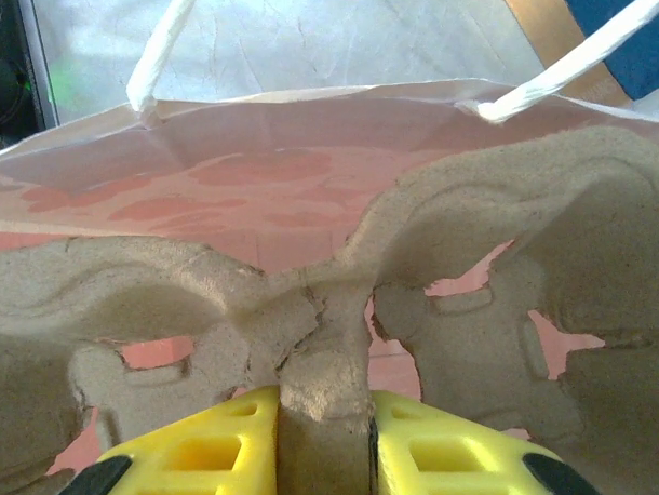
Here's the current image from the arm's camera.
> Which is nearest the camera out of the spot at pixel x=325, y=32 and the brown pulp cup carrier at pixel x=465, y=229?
The brown pulp cup carrier at pixel x=465, y=229
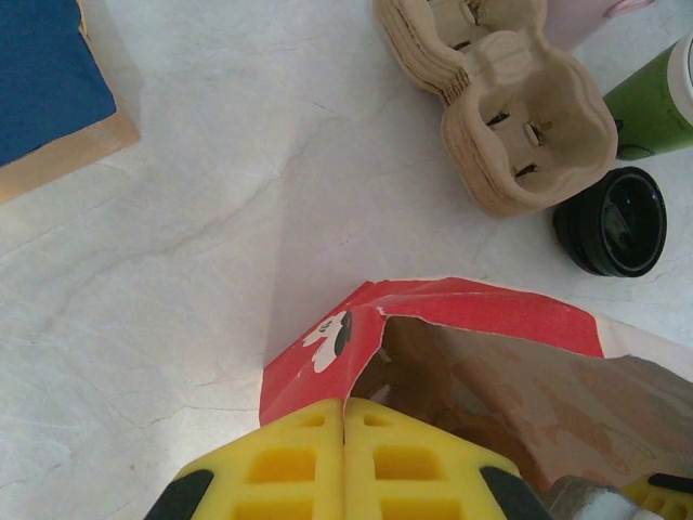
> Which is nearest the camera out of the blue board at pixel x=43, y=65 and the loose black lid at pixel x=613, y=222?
The blue board
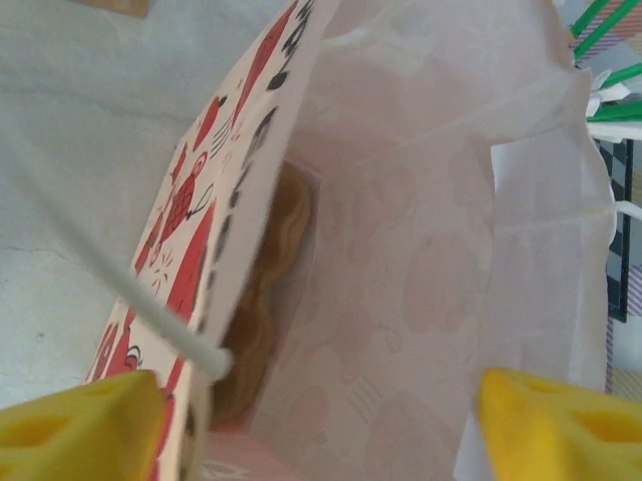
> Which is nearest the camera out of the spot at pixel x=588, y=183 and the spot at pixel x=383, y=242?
The spot at pixel x=588, y=183
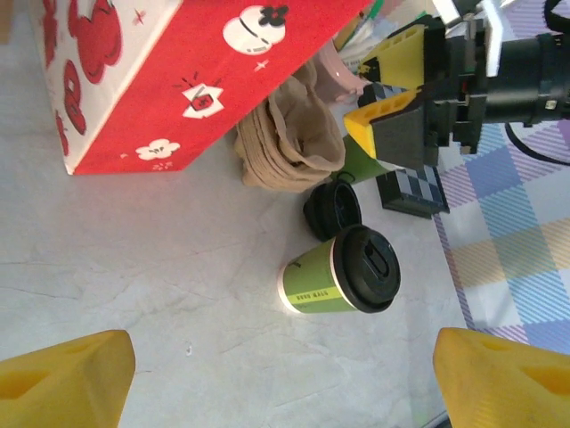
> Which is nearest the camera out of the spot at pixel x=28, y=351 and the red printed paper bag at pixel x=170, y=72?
The red printed paper bag at pixel x=170, y=72
